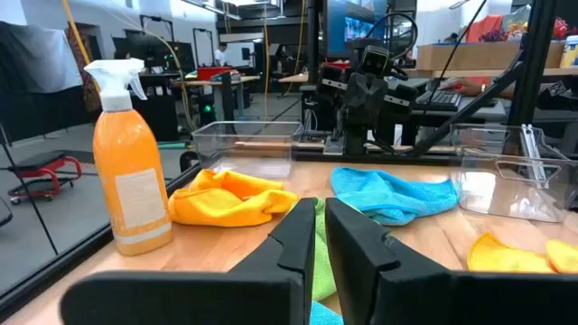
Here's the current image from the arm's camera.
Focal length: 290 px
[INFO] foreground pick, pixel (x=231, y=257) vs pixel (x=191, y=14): Pixel (x=231, y=257).
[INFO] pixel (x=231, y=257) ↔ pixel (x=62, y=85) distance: 582 cm.
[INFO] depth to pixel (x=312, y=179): 66 cm.
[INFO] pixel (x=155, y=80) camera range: 420 cm.
